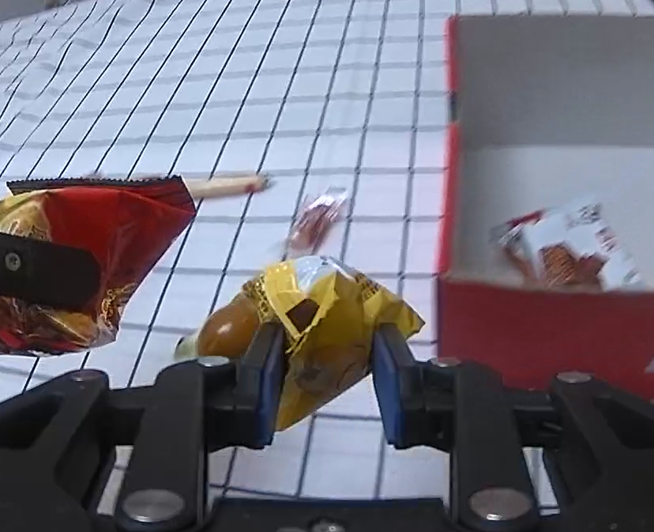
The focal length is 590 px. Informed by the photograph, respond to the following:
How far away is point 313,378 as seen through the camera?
13.8cm

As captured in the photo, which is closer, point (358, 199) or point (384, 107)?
point (358, 199)

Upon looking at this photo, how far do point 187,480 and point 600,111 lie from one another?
0.377m

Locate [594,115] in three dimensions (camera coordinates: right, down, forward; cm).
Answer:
(18.1, -9.9, 36.0)

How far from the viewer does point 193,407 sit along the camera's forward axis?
3.24 inches

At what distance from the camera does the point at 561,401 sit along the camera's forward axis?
0.086m

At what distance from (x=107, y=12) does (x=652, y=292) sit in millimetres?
706

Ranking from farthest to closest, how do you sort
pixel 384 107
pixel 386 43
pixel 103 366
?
pixel 386 43 > pixel 384 107 > pixel 103 366

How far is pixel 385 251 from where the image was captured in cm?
35.8

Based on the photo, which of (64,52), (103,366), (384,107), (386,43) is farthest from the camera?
(64,52)

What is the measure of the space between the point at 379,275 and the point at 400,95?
0.181m

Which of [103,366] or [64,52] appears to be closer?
[103,366]

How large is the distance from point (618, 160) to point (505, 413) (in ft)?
1.143

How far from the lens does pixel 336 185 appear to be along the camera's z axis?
0.403 meters

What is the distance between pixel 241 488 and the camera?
276mm

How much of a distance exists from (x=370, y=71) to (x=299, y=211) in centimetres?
17.0

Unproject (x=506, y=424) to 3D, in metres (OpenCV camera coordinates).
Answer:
(0.025, 0.023, 0.078)

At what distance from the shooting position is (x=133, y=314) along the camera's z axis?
1.176 ft

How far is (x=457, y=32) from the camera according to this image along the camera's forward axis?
13.08 inches

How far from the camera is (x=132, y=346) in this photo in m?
0.342

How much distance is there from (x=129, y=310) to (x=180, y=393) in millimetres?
294

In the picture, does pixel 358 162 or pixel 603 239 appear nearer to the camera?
pixel 603 239

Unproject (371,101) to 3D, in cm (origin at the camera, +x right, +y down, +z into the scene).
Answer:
(3.6, -13.1, 45.7)
